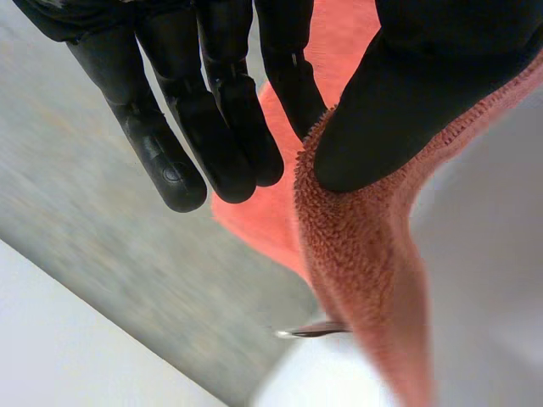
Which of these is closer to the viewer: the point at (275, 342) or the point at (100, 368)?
the point at (100, 368)
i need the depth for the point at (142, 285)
0.598 m
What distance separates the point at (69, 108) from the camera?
0.581 m
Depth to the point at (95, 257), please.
0.591 m
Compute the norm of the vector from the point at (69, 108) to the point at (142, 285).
0.339 m
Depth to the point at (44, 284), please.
0.577 m
